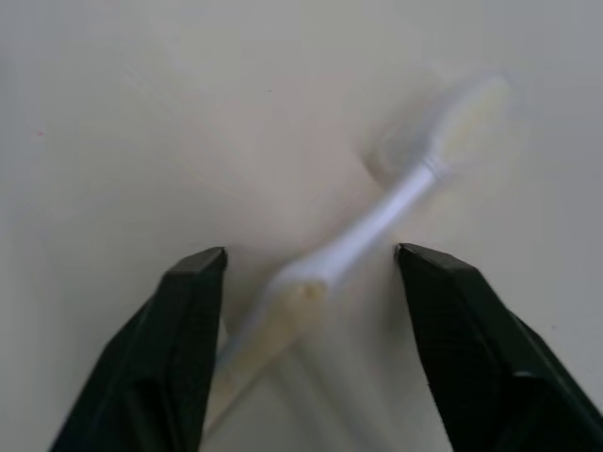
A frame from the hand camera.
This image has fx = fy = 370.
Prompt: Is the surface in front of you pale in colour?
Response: Yes, it is pale.

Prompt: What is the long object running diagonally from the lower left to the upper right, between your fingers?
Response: It looks like a white toothbrush with pale yellowish parts.

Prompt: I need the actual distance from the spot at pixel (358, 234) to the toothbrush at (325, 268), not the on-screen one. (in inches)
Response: Roughly 0.5 inches.

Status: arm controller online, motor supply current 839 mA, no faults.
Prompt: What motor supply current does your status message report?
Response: The reported motor supply current is 839 mA.

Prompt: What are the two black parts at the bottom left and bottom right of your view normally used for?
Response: Gripping and holding things.

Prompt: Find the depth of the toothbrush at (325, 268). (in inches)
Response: The depth is 3.7 inches.

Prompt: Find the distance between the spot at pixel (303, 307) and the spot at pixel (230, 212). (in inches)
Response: approx 1.4 inches

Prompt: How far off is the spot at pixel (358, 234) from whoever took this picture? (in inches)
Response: Somewhere near 4.0 inches.

